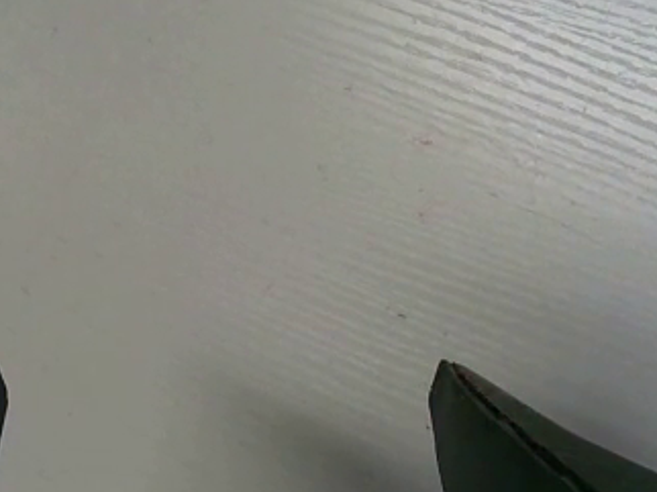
sensor-to-spot at (1, 392) distance: 15 cm.
the spot at (543, 358) or the spot at (147, 348) farther away: The spot at (147, 348).
true distance the spot at (584, 317) to the spot at (147, 348): 14 cm.
straight-line distance the spot at (78, 246) to the spot at (1, 392): 14 cm.
measured distance the spot at (543, 358) to the spot at (92, 270): 16 cm.
depth reading for the spot at (78, 246): 28 cm.
viewer distance to the spot at (584, 317): 23 cm.
range to the spot at (92, 270): 28 cm.
